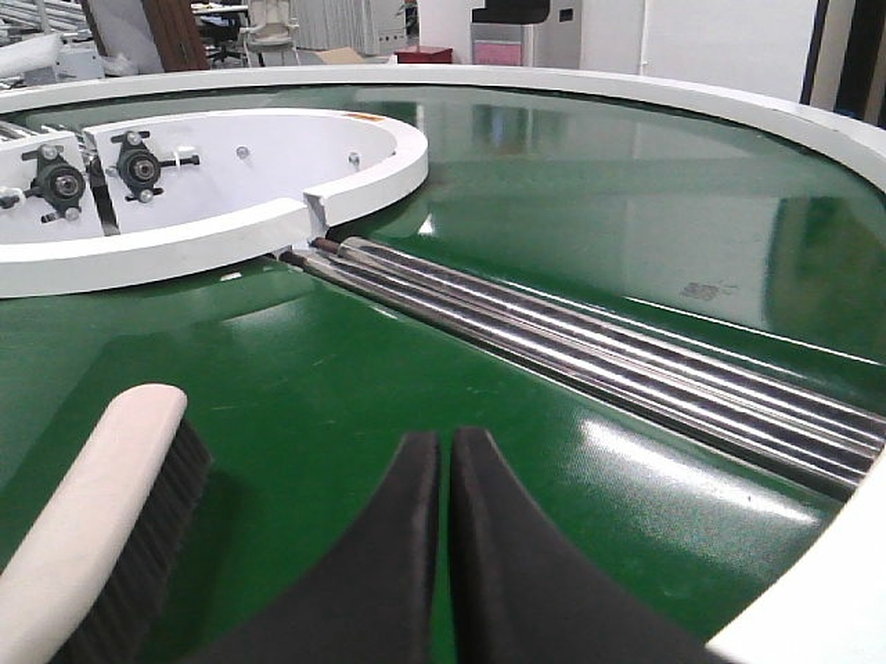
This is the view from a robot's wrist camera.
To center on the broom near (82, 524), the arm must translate left.
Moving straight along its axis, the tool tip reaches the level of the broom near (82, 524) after 11 cm.
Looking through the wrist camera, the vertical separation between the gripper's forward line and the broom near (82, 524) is 9 cm down.
